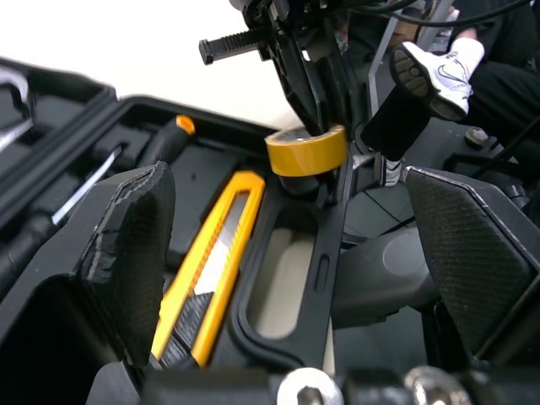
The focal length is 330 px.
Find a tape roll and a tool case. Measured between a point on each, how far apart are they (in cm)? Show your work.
Tape roll: pixel (299, 153), depth ≈ 19.7 cm
Tool case: pixel (81, 120), depth ≈ 24.7 cm
Difference across the image ≈ 16.2 cm
Depth difference = 24.7 − 19.7 = 5.0 cm
Distance = √(difference across the image² + depth difference²) = √(16.2² + 5.0²) = 17.0 cm
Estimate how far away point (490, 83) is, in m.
1.02
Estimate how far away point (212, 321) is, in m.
0.17
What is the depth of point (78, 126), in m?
0.24
